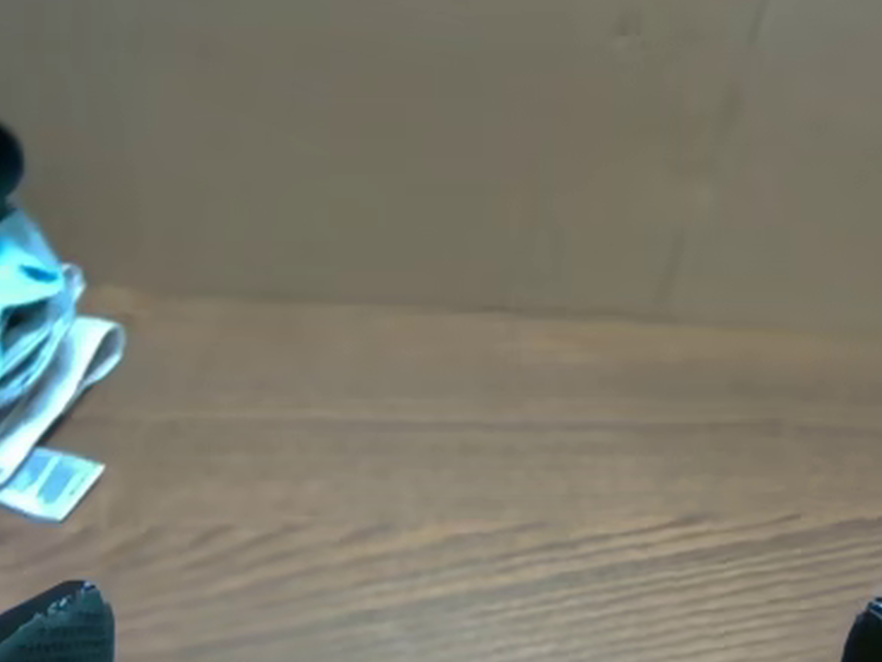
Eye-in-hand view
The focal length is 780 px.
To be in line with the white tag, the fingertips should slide 0.213 m to the left.
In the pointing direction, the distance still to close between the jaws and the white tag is 0.239 m.
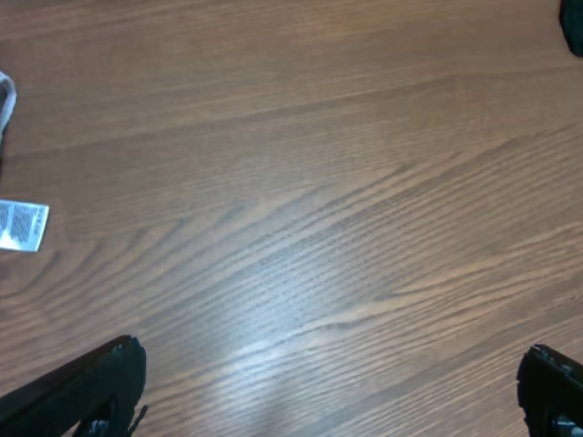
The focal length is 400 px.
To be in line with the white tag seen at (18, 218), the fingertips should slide 0.242 m to the left.
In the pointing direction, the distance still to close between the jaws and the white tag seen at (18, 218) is 0.198 m.
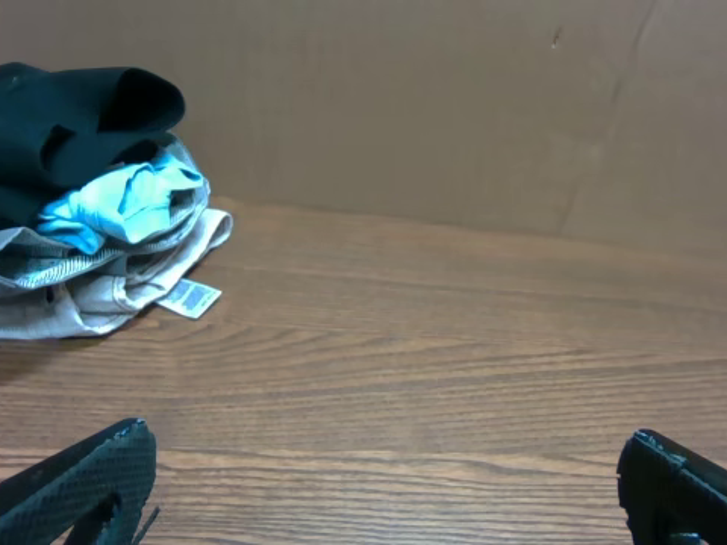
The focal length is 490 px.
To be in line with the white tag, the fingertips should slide 0.162 m to the left.
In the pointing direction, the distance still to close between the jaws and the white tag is 0.282 m.
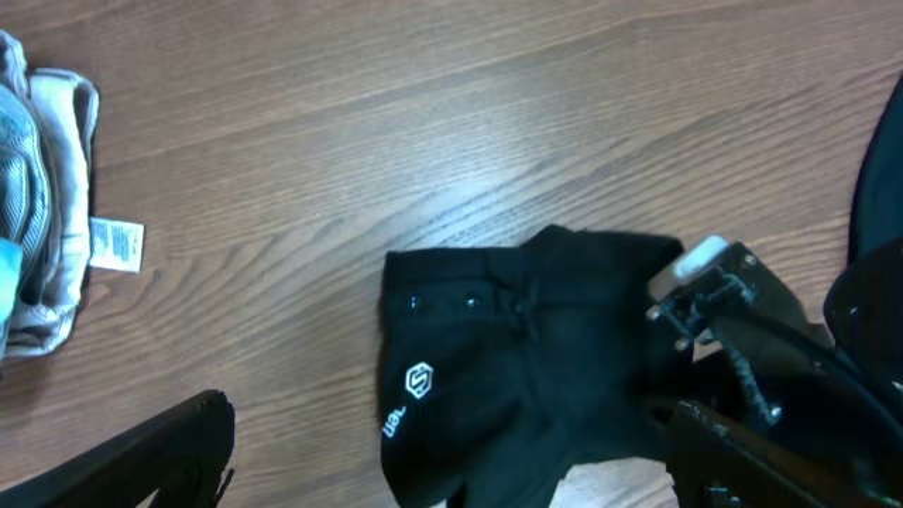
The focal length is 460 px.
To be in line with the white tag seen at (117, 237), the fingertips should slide 0.258 m to the left.
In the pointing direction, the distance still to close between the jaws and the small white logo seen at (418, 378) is 0.172 m.
